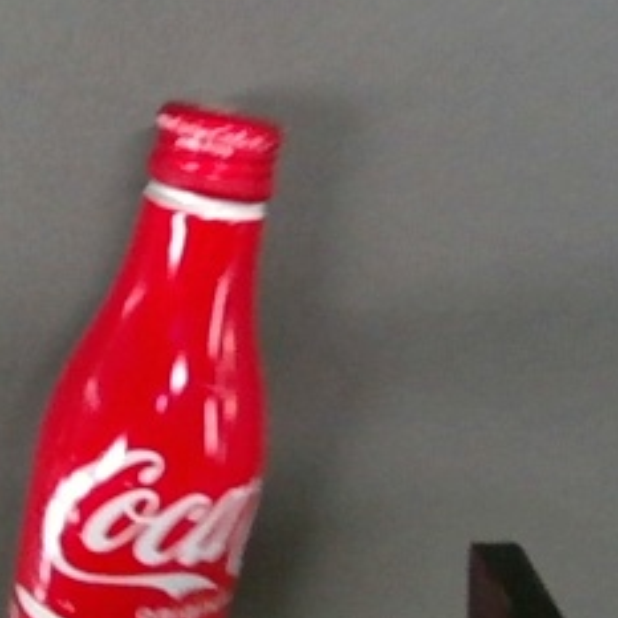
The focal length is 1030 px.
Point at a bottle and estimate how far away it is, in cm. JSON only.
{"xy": [147, 465], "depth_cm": 21.2}
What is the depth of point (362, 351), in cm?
26.0
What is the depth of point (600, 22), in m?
0.246
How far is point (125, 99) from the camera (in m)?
0.250
